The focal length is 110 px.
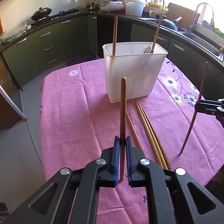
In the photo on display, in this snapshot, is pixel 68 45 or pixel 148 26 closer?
pixel 148 26

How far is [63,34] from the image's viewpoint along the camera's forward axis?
3.943 feet

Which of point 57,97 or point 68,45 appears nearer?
point 57,97

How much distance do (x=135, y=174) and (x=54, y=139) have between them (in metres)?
0.26

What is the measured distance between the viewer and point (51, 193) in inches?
1.88

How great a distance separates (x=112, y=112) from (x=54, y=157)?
198 mm

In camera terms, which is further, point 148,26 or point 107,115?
point 148,26

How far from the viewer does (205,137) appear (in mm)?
263

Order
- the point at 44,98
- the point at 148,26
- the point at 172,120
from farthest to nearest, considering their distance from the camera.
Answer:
the point at 148,26, the point at 44,98, the point at 172,120

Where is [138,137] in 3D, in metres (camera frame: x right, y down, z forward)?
(0.065, 0.064, 0.273)

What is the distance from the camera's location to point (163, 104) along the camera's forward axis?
1.078 feet

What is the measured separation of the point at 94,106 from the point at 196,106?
0.844 ft

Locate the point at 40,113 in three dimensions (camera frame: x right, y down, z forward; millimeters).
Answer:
(-225, 6, 309)

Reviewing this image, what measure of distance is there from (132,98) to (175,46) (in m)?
0.65

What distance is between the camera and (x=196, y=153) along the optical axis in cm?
23.9

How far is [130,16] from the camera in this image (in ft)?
2.69

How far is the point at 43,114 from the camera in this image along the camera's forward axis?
1.008 ft

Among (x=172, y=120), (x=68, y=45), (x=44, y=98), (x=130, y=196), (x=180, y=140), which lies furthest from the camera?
(x=68, y=45)

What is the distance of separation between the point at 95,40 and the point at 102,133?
5.175 feet

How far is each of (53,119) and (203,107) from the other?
359mm

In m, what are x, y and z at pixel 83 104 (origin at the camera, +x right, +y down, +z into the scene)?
(-0.083, -0.022, 0.328)

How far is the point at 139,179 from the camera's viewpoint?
0.06 m

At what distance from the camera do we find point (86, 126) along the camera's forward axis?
291mm
